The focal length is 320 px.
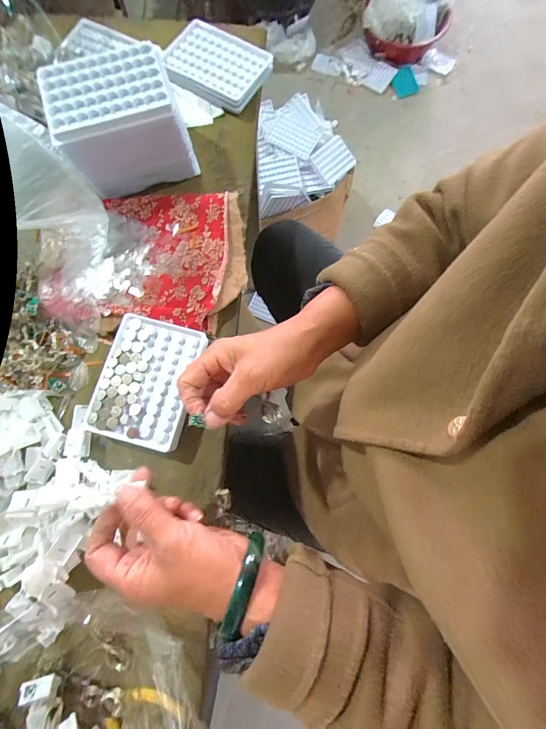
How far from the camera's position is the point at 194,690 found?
0.960 ft

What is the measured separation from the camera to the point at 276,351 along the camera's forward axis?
0.26 meters

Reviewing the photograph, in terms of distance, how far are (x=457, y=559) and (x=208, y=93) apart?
0.56 m

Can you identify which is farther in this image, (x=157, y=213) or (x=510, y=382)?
(x=157, y=213)

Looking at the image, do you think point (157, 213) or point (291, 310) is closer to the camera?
point (157, 213)

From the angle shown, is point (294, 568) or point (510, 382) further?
point (294, 568)

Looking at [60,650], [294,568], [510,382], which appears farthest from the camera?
[60,650]

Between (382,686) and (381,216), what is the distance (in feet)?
4.22

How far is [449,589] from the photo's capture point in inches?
6.51

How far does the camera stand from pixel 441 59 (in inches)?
51.65

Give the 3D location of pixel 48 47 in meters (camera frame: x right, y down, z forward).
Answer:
(-0.280, -0.394, 0.396)

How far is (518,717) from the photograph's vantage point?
0.13 m

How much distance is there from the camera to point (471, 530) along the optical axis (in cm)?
17.5

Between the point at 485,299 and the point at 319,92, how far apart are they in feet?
5.58

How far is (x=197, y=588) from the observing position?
215 millimetres

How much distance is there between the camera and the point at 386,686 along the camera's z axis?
207 millimetres

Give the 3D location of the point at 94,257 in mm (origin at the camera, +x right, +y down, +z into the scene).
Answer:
(-202, -121, 359)

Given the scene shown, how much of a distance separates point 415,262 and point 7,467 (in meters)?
0.44

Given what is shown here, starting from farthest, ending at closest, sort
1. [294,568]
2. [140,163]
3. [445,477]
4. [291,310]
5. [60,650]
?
[291,310] → [140,163] → [60,650] → [294,568] → [445,477]

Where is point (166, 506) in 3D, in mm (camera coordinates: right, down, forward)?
(-83, 111, 249)

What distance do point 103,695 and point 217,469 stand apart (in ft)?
0.69

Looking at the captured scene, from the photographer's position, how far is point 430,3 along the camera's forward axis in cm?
120.7

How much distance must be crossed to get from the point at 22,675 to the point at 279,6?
2.06m
